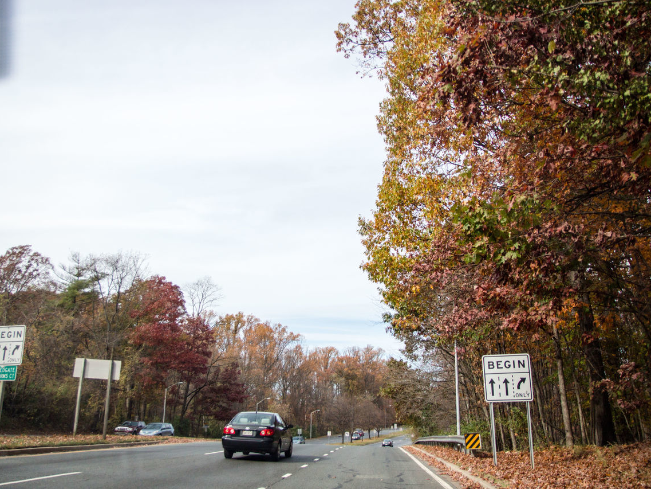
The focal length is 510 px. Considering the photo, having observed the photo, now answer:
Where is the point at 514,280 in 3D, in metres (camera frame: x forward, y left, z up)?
(7.74, -2.85, -0.55)

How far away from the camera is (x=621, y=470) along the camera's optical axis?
10622mm

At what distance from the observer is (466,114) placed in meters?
7.61

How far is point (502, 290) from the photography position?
879cm

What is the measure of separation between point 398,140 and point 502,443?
1645cm

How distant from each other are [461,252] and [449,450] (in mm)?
17444

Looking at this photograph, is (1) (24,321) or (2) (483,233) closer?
(2) (483,233)

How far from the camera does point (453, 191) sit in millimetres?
11984

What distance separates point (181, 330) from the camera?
165ft

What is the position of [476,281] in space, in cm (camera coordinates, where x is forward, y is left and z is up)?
(1089, -320, -78)

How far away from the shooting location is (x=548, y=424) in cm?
2001

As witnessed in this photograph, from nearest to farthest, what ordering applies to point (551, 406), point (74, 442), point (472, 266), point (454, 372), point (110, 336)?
point (472, 266) → point (74, 442) → point (551, 406) → point (454, 372) → point (110, 336)

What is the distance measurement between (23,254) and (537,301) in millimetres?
49020

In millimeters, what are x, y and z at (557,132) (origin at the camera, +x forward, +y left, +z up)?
(9283, -4192, 2030)

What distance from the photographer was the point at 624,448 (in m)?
13.1

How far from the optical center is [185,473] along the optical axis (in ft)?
35.1

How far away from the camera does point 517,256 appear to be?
6.95m

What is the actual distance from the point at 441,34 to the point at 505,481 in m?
9.16

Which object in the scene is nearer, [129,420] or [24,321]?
[24,321]

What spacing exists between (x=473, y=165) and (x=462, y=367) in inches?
840

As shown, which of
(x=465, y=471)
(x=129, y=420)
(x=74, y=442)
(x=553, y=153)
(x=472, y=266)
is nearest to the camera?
(x=553, y=153)

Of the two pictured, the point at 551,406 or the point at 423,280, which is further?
the point at 551,406

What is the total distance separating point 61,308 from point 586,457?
47.2m
